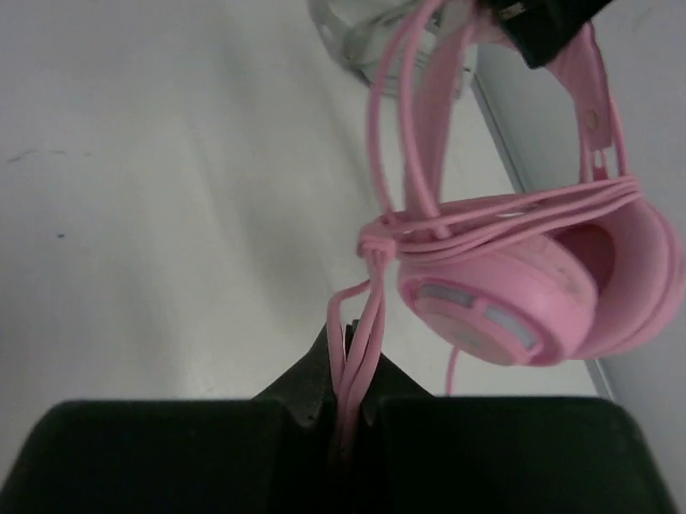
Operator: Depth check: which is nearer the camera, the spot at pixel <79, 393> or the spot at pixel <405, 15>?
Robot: The spot at pixel <79, 393>, I think.
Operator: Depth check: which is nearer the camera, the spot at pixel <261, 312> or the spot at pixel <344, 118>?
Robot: The spot at pixel <261, 312>, I think.
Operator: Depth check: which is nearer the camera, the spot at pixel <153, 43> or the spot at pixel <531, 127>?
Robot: The spot at pixel <153, 43>, I think.
